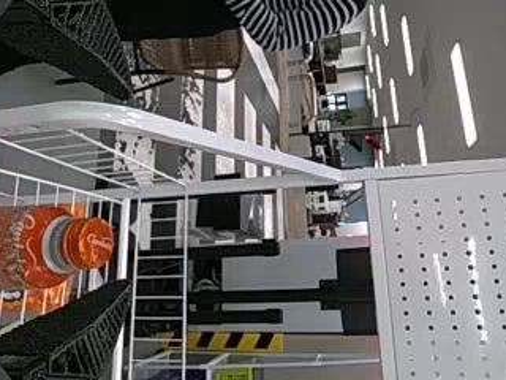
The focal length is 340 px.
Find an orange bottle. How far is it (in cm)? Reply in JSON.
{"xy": [43, 243], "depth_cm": 24.1}
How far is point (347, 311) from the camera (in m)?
1.338
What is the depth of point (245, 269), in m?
2.081
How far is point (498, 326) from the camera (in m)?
0.369
